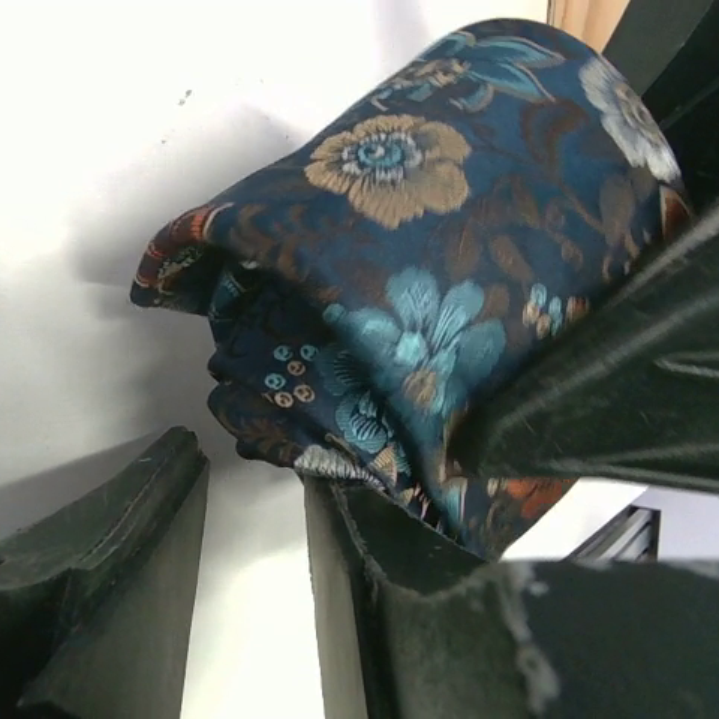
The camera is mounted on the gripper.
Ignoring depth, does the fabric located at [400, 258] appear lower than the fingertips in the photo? no
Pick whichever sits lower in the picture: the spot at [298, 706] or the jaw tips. the spot at [298, 706]
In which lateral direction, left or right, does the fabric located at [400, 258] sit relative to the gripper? right
